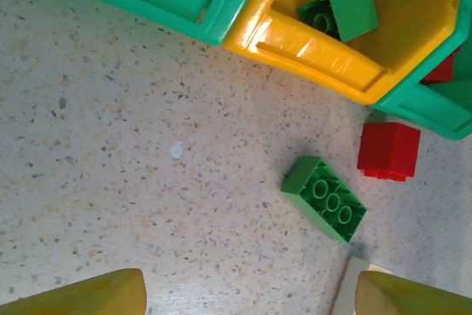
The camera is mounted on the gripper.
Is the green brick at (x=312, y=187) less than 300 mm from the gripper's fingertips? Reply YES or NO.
YES
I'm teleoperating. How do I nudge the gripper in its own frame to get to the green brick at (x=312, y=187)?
right by 42 mm; down by 42 mm; forward by 127 mm
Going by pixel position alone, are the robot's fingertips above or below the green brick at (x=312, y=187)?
below
